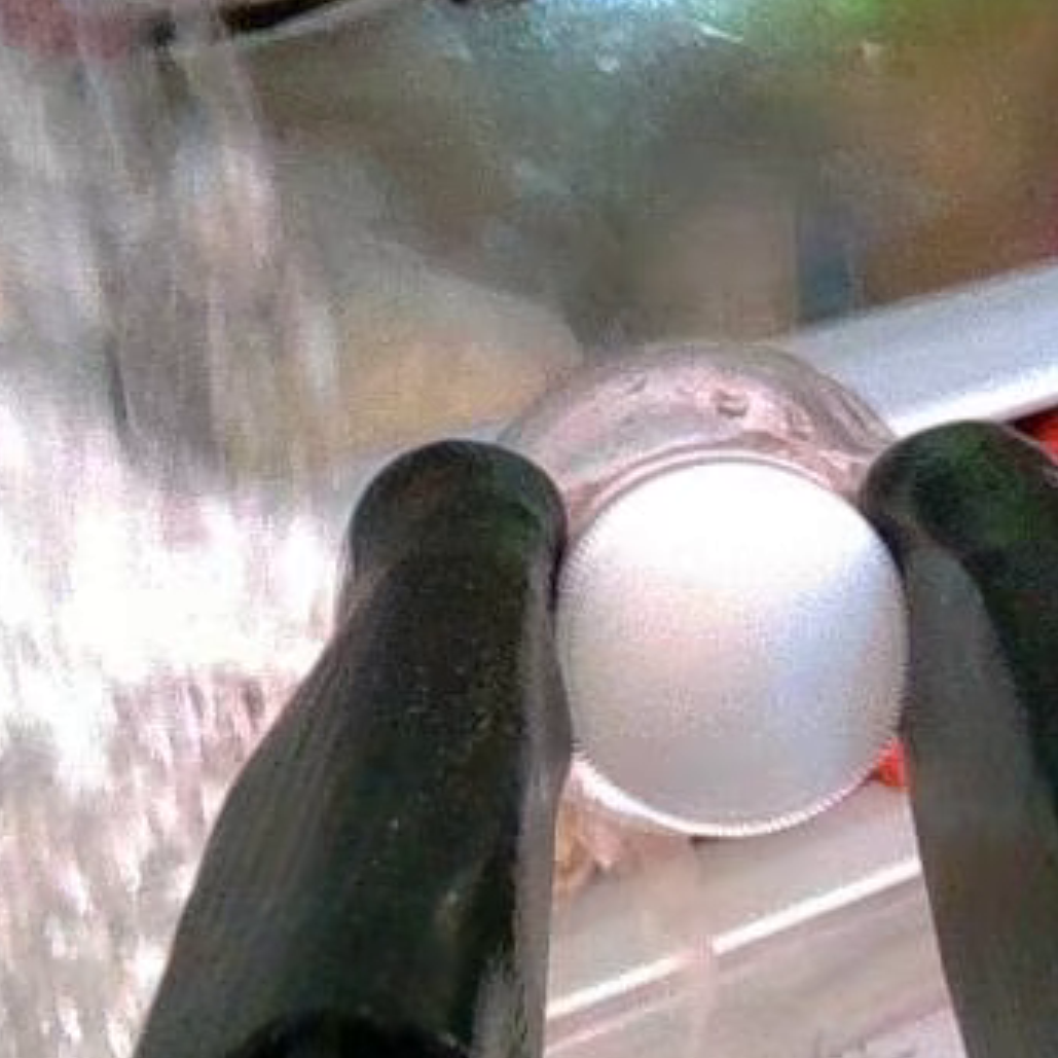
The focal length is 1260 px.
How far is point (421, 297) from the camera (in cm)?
35.1
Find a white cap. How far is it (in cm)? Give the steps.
Position in the image: (732, 624)
Edges: (732, 461), (732, 834)
Size in the image = 834 − 461 = 373 px
Real size ≈ 2.8 cm
Depth = focal length × real size / size in the image = 1260 × 2.8 / 373 = 9.5 cm
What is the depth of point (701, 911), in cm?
39.3
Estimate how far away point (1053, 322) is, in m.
0.285
